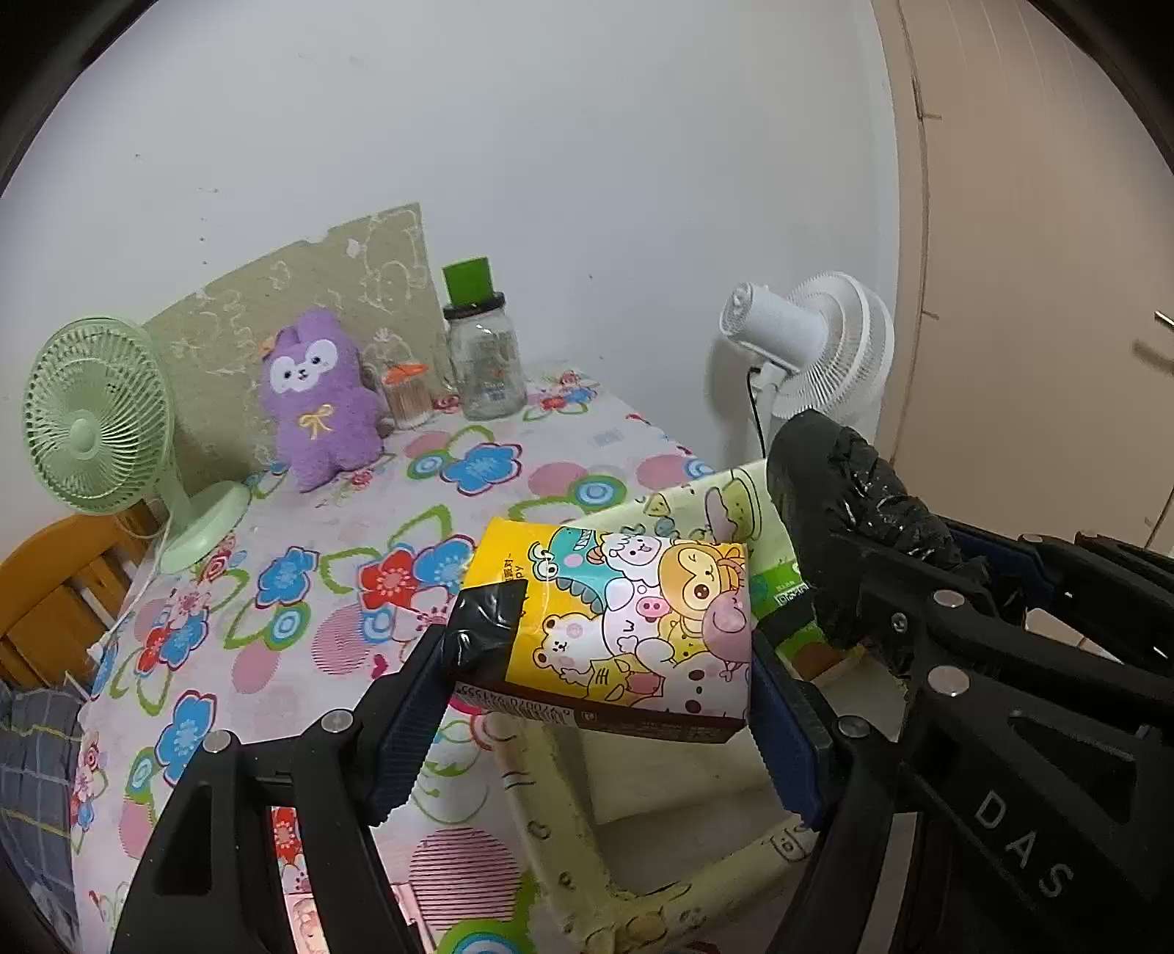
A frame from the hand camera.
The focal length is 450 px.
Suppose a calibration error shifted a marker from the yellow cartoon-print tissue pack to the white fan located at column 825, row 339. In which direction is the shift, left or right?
Right
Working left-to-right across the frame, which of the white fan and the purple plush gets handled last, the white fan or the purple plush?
The white fan
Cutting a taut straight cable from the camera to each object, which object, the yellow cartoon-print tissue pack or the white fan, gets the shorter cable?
The yellow cartoon-print tissue pack
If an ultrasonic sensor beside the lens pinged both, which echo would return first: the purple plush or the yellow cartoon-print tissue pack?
The yellow cartoon-print tissue pack
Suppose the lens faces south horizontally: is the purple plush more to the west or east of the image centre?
East
